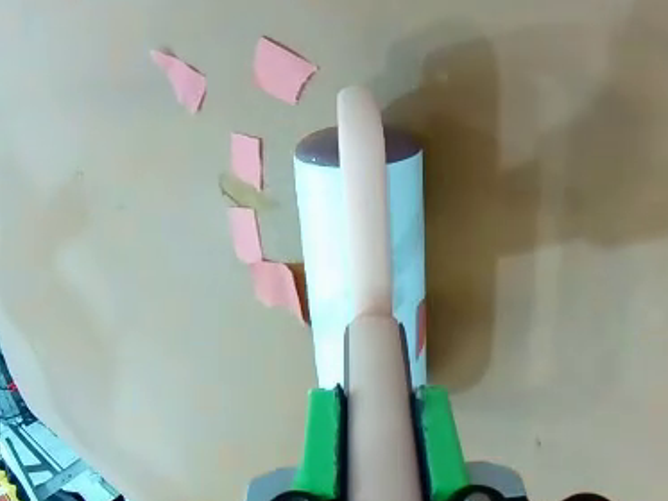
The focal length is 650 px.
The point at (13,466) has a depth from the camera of 164.4 centimetres.
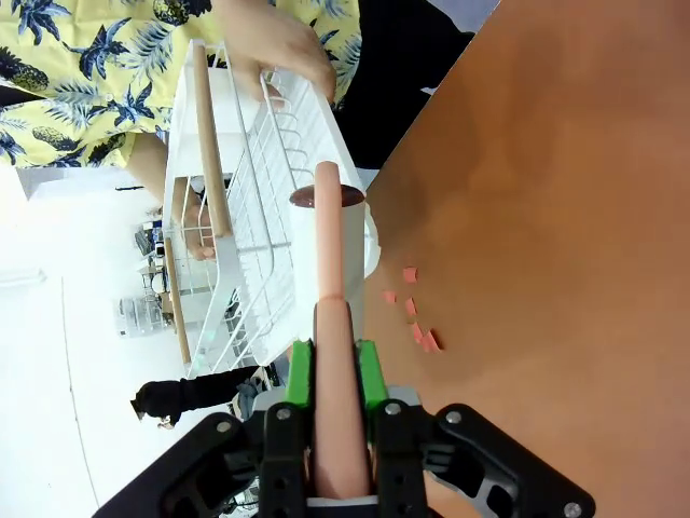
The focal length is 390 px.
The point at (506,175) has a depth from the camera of 39.1 centimetres.
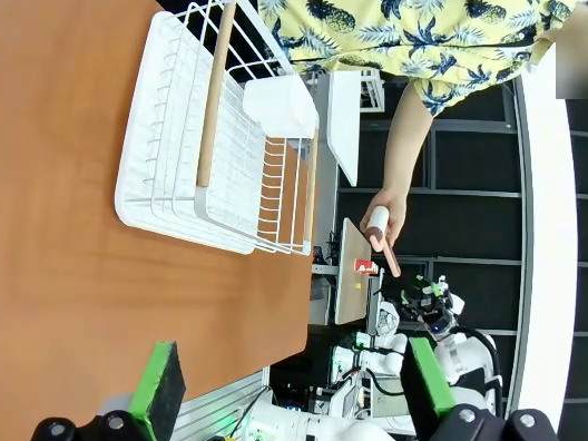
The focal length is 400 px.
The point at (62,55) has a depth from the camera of 35.4 centimetres.
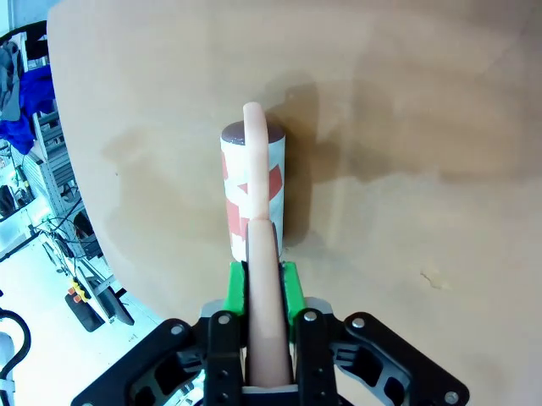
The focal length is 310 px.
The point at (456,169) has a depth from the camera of 14.5 centimetres.
